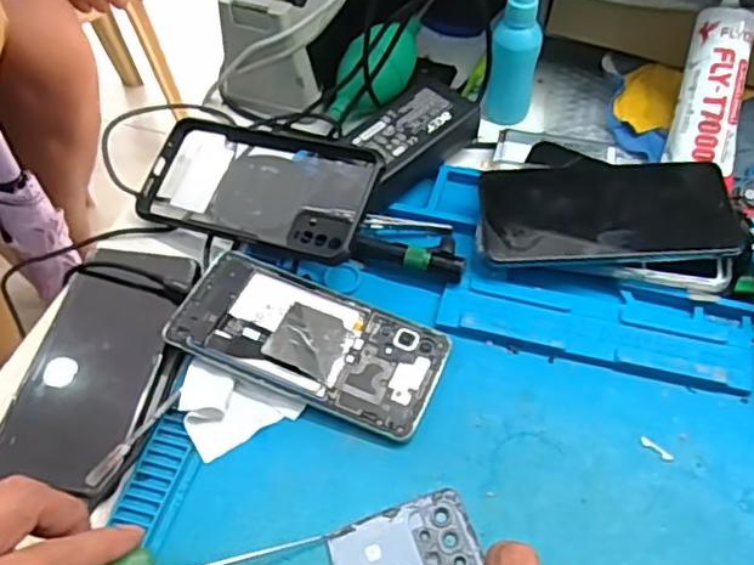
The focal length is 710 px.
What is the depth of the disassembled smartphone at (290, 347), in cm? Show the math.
Edges: (187, 296), (431, 398)
Real size across the line of sight ≈ 15.7 cm
Size in the image = √((431 - 187)² + (398 - 296)²) = 264 px
Distance from the camera = focal length · real size / size in the image = 710 · 15.7 / 264 = 42.2 cm
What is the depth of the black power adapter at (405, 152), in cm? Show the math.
Edges: (369, 201), (480, 114)
Real size across the line of sight ≈ 9.8 cm
Size in the image = √((480 - 369)² + (201 - 114)²) = 141 px
Distance from the camera = focal length · real size / size in the image = 710 · 9.8 / 141 = 49.3 cm
